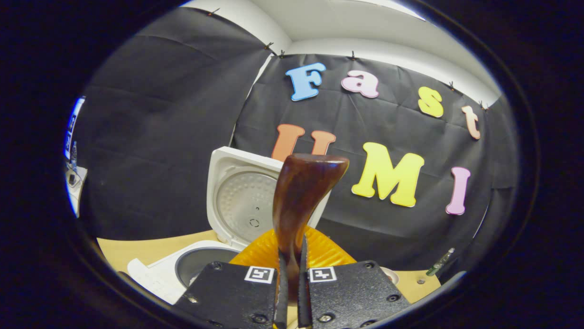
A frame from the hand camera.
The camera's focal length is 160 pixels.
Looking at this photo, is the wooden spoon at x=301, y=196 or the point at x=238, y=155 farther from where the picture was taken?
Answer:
point at x=238, y=155
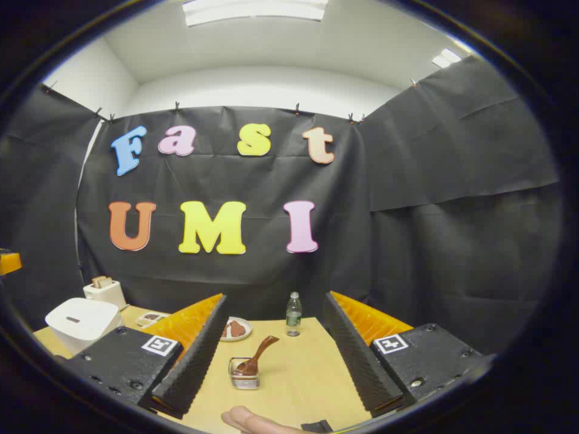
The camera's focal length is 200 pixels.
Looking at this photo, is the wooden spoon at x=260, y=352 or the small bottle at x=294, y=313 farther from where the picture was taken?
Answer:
small bottle
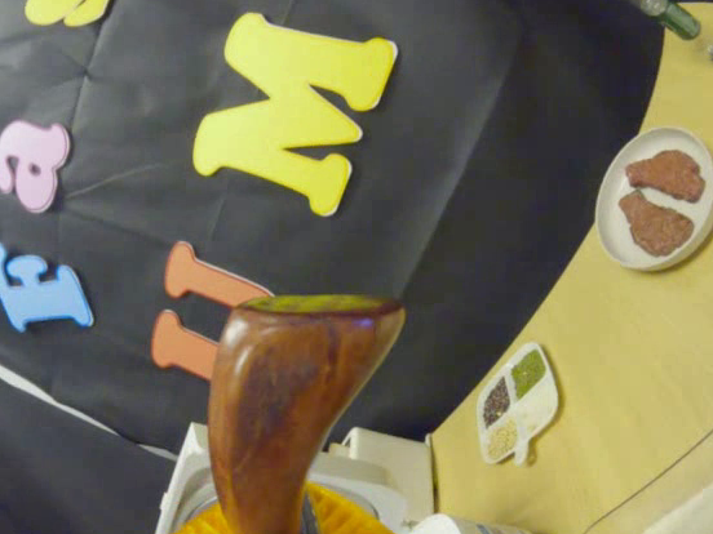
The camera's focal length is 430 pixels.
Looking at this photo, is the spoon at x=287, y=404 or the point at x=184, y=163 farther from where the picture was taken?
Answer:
point at x=184, y=163
